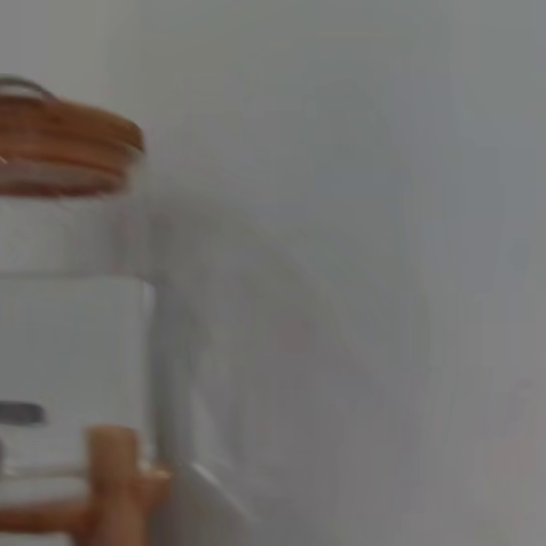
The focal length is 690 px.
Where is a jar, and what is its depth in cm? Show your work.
Pixel: (45, 166)
Endpoints: (47, 91), (47, 273)
Span in the image = 273 − 91 = 182 px
True span ≈ 10.4 cm
Depth = focal length × true span ÷ span in the image = 690 × 10.4 ÷ 182 = 39.4 cm
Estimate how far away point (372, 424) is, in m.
0.459
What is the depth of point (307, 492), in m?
0.482
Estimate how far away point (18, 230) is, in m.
0.397
